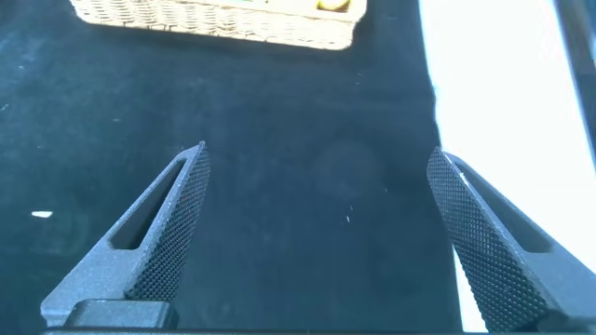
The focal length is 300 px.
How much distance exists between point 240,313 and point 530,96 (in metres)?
0.521

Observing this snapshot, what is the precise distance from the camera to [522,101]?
45.9 cm

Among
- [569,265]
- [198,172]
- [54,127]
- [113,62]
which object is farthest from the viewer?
[113,62]

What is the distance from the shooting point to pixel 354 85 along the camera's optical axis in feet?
1.434

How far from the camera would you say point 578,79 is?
48.2cm

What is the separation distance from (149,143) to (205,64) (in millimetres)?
134

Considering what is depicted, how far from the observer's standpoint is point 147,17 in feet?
1.342

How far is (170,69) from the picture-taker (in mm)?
413

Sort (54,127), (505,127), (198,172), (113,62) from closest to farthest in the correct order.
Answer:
(198,172) → (54,127) → (113,62) → (505,127)

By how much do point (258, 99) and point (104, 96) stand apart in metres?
0.200

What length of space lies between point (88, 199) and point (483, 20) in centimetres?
64.2

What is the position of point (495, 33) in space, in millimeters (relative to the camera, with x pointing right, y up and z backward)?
(329, 226, -493)

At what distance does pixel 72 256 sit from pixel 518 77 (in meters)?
0.662

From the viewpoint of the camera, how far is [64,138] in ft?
1.221

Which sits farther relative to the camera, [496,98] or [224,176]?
[496,98]

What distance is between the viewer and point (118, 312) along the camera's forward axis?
0.215 feet

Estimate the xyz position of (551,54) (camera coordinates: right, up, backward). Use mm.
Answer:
(418, 190, -490)

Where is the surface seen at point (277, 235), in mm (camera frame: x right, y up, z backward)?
(-22, -79, -367)

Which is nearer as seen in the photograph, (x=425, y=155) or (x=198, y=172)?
(x=198, y=172)

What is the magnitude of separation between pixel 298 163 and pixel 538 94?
39.6cm

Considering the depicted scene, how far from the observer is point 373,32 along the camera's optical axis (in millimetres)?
467

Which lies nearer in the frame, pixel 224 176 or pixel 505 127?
pixel 224 176

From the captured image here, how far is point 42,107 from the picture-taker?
379 millimetres
